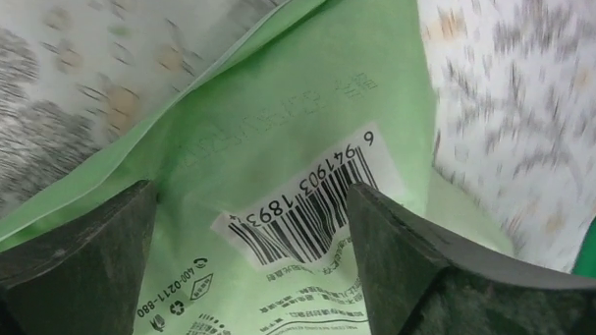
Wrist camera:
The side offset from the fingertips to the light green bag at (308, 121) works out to 2.0 cm right.
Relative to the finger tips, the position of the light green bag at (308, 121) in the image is higher.
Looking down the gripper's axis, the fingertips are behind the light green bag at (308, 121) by 1.8 cm.
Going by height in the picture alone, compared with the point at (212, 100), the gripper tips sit lower.
